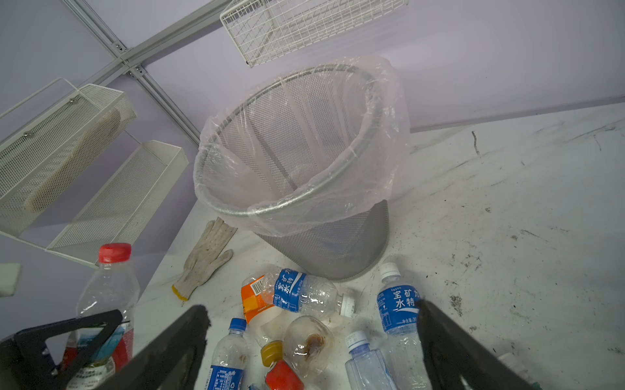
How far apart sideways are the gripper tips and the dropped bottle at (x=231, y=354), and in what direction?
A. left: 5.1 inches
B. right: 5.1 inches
A
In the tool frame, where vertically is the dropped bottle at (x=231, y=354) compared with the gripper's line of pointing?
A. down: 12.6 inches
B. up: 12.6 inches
A
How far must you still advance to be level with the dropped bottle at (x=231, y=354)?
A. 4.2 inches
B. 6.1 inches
B
